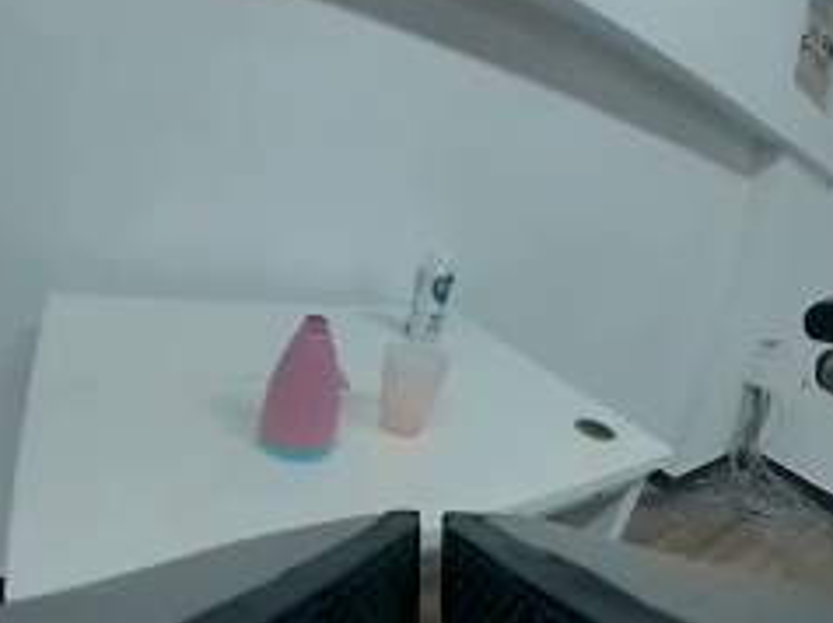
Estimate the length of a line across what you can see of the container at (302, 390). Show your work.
Actual size ≈ 15.1 cm
Opposite edges: (288, 457), (327, 319)
Size in pixels = √((327 - 288)² + (457 - 319)²) = 143 px
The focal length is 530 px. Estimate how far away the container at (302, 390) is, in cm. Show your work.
Distance from the camera = focal length · actual size / size in pixels = 530 · 15.1 / 143 = 56.0 cm
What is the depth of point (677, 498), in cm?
206.5
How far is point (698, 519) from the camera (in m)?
1.94
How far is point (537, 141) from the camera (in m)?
1.27
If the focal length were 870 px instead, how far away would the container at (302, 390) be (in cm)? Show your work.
Distance from the camera = focal length · actual size / size in pixels = 870 · 15.1 / 143 = 91.9 cm
